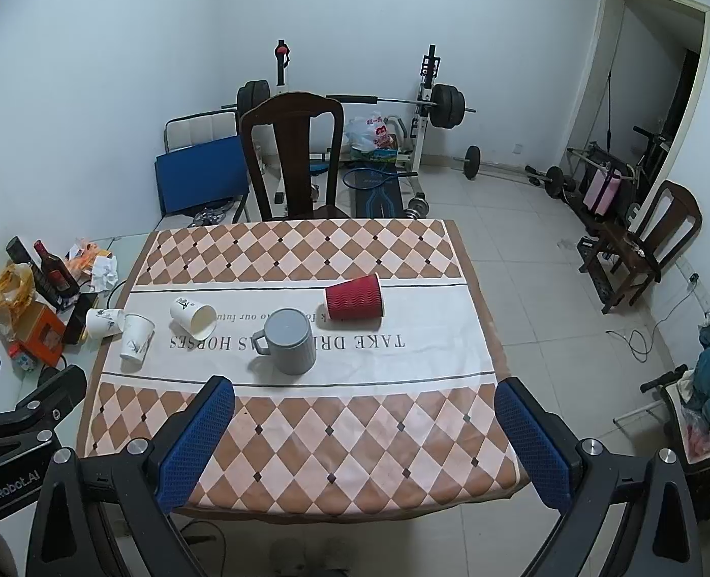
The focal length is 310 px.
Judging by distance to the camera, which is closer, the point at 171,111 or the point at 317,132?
the point at 171,111

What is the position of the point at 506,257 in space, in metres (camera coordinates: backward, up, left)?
(-1.816, 0.197, -0.959)

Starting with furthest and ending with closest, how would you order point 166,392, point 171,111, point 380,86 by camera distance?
point 380,86, point 171,111, point 166,392

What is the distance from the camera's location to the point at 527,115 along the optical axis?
212.7 centimetres

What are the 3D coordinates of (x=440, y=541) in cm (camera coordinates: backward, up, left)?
(-84.3, -93.1, -30.6)

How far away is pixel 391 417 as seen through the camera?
0.50 m

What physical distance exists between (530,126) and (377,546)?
10.202 feet

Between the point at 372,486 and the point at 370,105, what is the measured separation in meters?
2.39

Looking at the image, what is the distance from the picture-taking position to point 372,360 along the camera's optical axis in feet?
1.86

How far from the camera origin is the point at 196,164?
4.077ft

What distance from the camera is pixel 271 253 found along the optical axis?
73.7cm

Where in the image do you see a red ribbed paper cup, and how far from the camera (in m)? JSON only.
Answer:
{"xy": [355, 297], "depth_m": 0.576}

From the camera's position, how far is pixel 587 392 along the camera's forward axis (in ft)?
3.98

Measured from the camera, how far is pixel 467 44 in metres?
1.69

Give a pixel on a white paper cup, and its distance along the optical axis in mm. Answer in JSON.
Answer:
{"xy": [192, 315], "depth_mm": 532}

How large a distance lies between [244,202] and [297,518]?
135.6 cm

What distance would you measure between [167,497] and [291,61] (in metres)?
2.44

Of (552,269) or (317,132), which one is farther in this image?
(317,132)

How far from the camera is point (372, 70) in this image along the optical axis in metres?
1.89
